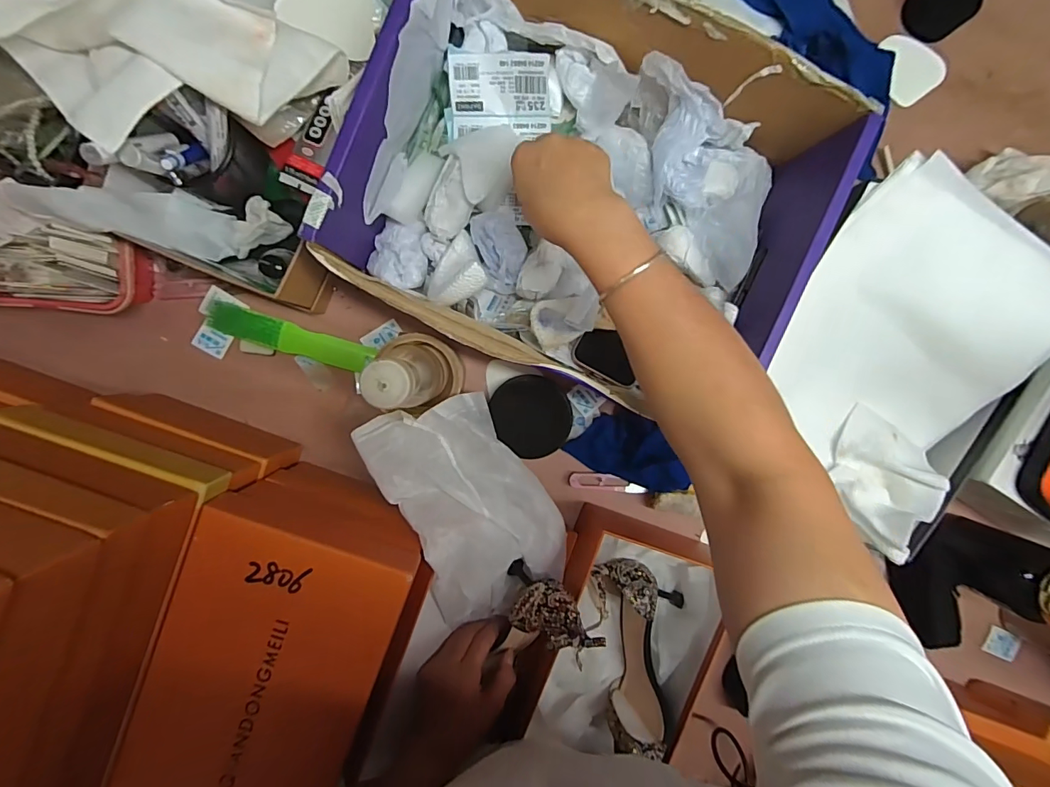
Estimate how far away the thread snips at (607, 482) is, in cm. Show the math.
Endpoints: (568, 480), (645, 489)
Actual size ≈ 9.3 cm
Size in pixels = √((645 - 568)² + (489 - 480)²) = 78 px
Focal length ≈ 460 px
Distance = focal length · actual size / size in pixels = 460 · 9.3 / 78 = 54.8 cm
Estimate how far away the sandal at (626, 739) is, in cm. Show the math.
Endpoints: (633, 559), (655, 760)
Actual size ≈ 22.8 cm
Size in pixels = √((655 - 633)² + (760 - 559)²) = 202 px
Distance = focal length · actual size / size in pixels = 460 · 22.8 / 202 = 51.9 cm
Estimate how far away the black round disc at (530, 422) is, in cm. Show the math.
Endpoints: (490, 416), (573, 416)
Actual size ≈ 9.5 cm
Size in pixels = 573 - 490 = 83 px
Distance = focal length · actual size / size in pixels = 460 · 9.5 / 83 = 52.7 cm
